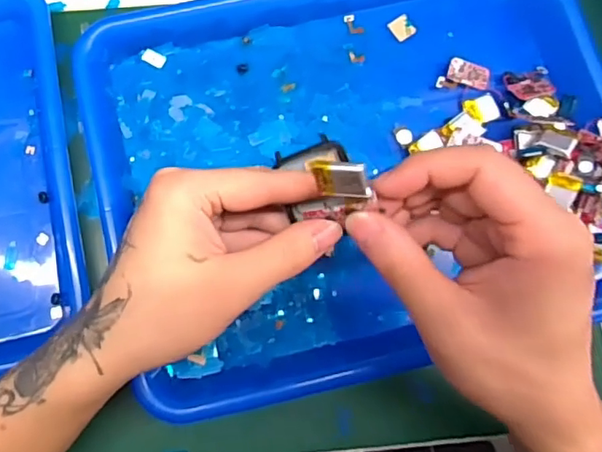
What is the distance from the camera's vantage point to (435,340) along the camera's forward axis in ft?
0.77

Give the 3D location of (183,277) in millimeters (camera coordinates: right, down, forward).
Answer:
(-51, 22, 219)

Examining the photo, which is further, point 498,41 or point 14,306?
point 498,41

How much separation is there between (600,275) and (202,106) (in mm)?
278

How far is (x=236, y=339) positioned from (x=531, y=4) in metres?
0.30

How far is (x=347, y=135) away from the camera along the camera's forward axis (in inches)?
13.97

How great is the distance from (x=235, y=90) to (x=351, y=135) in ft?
0.27

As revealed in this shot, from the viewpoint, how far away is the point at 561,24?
37.2cm

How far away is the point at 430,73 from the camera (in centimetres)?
37.0

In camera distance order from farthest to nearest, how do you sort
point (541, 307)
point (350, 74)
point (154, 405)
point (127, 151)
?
point (350, 74)
point (127, 151)
point (154, 405)
point (541, 307)

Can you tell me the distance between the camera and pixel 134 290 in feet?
0.71

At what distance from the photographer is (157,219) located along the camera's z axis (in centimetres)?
21.9

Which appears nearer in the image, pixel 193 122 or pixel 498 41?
pixel 193 122

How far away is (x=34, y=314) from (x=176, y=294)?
0.14m

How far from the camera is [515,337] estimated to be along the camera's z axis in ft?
0.74

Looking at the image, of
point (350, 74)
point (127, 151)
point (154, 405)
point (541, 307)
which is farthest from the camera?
point (350, 74)

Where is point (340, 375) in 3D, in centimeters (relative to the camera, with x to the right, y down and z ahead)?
(2.1, 9.0, 33.9)

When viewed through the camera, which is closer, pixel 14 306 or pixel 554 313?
pixel 554 313

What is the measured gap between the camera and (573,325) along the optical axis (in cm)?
22.4

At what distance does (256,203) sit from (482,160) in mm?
92

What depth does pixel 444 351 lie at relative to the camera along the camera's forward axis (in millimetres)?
235

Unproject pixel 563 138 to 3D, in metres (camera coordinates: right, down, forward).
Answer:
(0.155, -0.055, 0.349)

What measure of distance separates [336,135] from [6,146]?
219 millimetres
